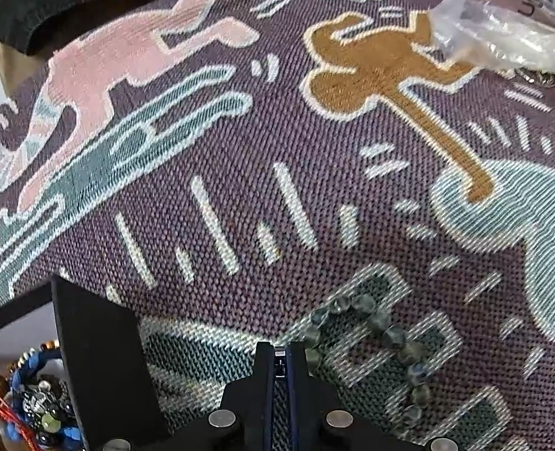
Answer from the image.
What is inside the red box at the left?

The box is black, not red, and it holds beaded jewelry.

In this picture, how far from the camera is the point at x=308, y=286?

Somewhere near 15cm.

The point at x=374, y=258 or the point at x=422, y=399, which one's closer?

The point at x=422, y=399 is closest.

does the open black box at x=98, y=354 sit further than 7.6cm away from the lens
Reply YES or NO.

YES

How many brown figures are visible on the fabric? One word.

One

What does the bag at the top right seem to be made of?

Clear plastic

